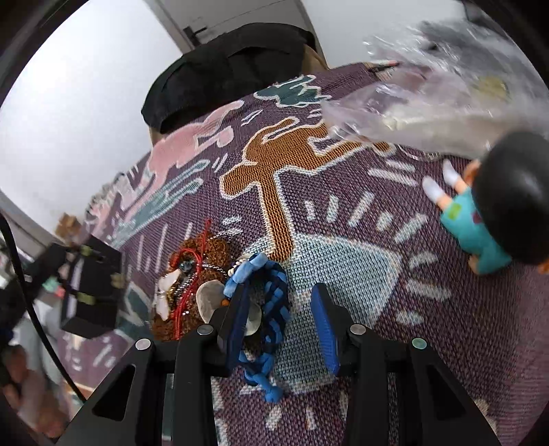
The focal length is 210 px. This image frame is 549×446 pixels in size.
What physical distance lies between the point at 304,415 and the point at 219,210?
0.185 meters

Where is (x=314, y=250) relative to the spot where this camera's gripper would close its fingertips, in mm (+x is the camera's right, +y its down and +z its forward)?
(24, -27, 11)

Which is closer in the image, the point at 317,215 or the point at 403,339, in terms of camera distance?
the point at 403,339

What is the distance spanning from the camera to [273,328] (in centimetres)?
11.7

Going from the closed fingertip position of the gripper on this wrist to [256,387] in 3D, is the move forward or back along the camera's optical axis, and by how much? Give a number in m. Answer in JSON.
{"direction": "back", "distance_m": 0.022}

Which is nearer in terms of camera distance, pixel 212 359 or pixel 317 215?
pixel 212 359

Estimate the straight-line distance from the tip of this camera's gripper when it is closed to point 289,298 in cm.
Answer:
0.7

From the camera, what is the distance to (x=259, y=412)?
9.7 cm

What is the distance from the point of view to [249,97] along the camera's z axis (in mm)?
292

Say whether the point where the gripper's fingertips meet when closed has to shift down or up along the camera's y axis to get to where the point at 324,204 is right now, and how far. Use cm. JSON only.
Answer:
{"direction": "up", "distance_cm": 6.0}

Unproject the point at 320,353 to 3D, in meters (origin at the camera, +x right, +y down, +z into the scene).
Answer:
(0.024, 0.067, 0.107)

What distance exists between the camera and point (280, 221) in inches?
6.49

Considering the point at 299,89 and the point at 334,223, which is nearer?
the point at 334,223

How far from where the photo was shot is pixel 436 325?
0.281 ft

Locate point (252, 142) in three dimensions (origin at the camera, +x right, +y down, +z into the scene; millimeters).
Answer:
(-31, -114, 238)

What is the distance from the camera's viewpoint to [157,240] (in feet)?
0.723

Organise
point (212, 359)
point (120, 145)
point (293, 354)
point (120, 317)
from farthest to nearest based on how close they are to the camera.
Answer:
point (120, 145) → point (120, 317) → point (293, 354) → point (212, 359)

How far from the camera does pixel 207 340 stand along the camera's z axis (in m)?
0.071

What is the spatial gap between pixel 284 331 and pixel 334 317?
0.148 feet

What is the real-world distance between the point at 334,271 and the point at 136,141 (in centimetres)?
184.0

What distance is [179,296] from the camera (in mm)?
132

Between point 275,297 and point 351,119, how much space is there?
145 millimetres

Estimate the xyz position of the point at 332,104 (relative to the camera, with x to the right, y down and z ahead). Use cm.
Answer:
(5.1, -12.4, 16.6)

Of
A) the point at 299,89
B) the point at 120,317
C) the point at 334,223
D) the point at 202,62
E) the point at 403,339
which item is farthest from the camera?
the point at 202,62

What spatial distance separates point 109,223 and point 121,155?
5.058 feet

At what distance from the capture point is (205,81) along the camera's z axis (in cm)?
40.5

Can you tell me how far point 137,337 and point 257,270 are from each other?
155 mm
